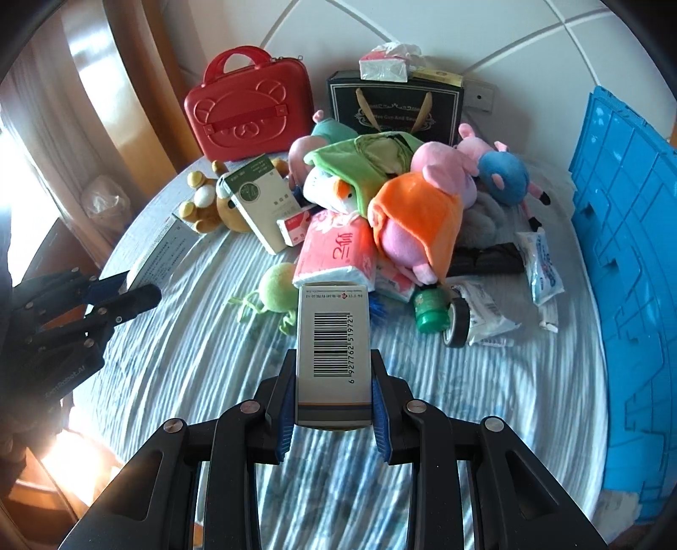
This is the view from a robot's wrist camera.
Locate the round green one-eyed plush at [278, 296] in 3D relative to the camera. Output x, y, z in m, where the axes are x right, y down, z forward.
(-0.066, 0.010, 0.294)
